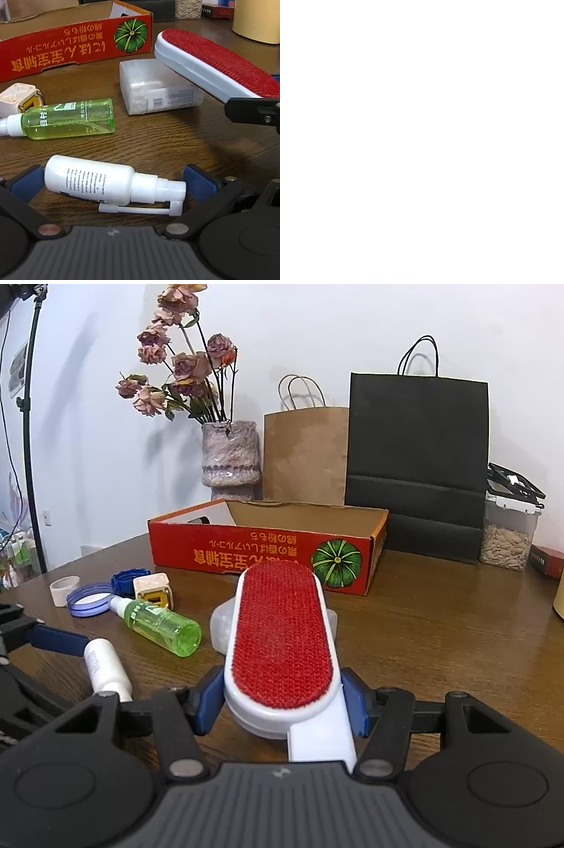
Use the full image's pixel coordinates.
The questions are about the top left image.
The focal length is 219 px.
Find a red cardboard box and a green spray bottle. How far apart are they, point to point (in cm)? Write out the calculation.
Red cardboard box: pixel (57, 55), depth ~ 32.7 cm
Green spray bottle: pixel (69, 119), depth ~ 18.9 cm
Gap in the image plane ~ 10.8 cm
Depth gap = 32.7 - 18.9 = 13.8 cm
Straight-line distance = sqrt(gap in the image plane**2 + depth gap**2) = sqrt(10.8**2 + 13.8**2) = 17.5 cm
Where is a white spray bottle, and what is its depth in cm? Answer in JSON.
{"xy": [92, 180], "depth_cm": 12.9}
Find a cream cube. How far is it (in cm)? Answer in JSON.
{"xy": [17, 101], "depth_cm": 20.9}
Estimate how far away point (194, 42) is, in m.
0.179
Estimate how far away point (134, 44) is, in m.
0.354
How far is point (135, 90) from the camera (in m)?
0.207
